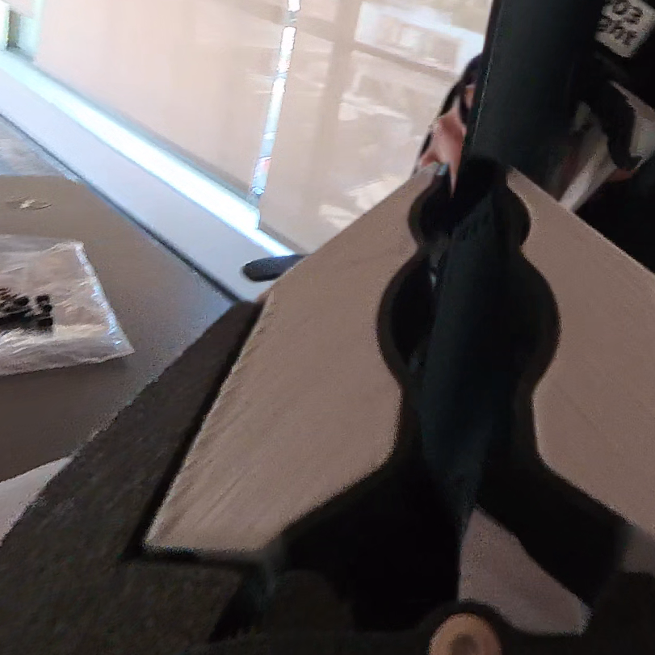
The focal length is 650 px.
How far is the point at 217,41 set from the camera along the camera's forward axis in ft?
9.721

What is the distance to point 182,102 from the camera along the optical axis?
3.226m

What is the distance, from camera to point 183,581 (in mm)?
69

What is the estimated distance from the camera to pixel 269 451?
0.078 metres

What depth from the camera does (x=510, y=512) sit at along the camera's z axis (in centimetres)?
36.6

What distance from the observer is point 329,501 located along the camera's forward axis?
72 mm

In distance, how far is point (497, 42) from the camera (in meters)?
0.114

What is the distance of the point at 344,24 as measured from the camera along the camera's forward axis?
246.6cm

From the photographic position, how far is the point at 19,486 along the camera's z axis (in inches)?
14.18
